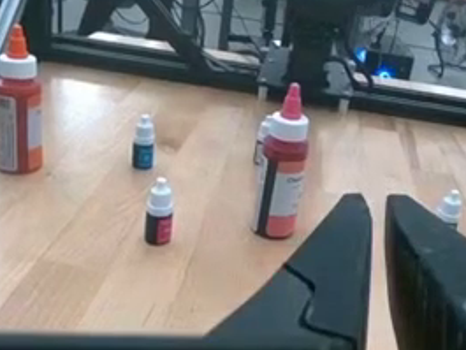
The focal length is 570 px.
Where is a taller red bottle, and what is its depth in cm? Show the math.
Position in the image: (285, 145)
Endpoints: (272, 238), (294, 85)
Span in the image = sqrt((294 - 272)^2 + (238 - 85)^2) = 155 px
Physical span ≈ 12.0 cm
Distance from the camera = focal length * physical span / span in the image = 570 * 12.0 / 155 = 44.1 cm
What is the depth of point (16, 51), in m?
0.447
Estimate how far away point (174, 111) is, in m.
0.668
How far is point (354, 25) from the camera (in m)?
0.724
